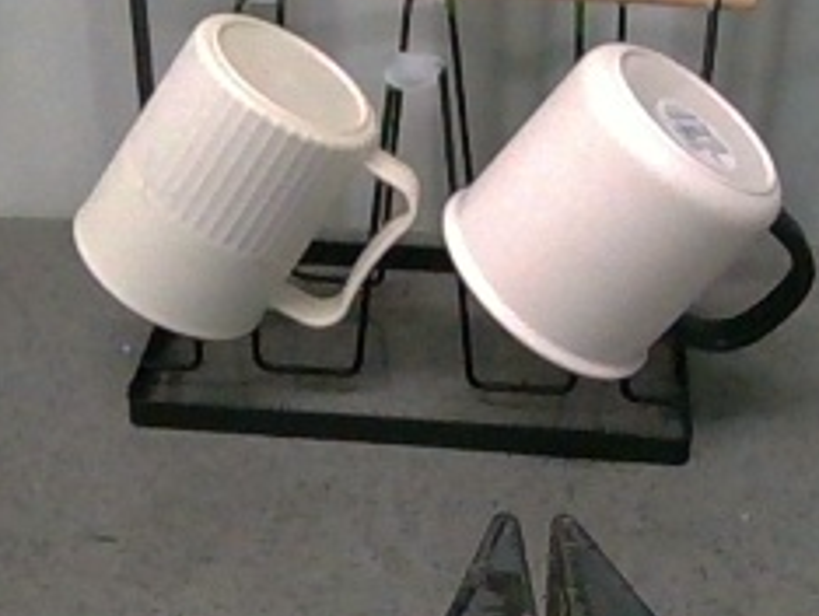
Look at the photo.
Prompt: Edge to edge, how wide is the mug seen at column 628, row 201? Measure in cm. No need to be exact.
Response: About 11 cm

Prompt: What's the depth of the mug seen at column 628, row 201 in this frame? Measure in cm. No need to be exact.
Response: About 46 cm

